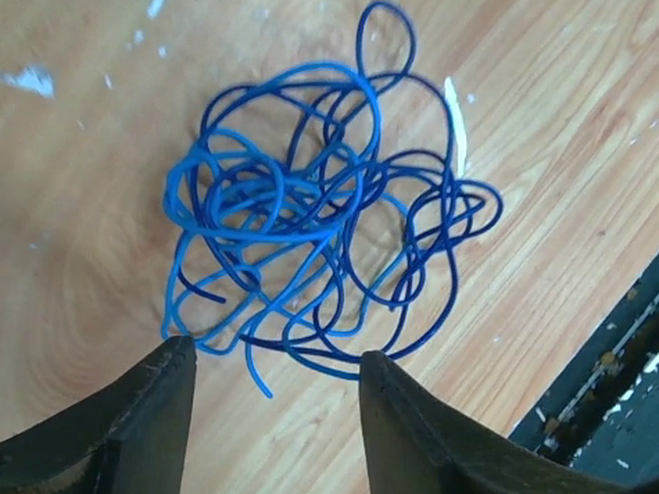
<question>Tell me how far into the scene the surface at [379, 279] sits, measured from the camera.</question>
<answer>Approximately 0.217 m.</answer>
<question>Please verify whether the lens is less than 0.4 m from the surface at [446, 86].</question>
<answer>Yep</answer>
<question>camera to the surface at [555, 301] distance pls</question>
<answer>Maybe 0.250 m.</answer>
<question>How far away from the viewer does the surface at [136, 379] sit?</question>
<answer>Roughly 0.111 m from the viewpoint.</answer>
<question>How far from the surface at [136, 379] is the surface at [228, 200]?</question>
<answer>Estimated: 0.083 m.</answer>
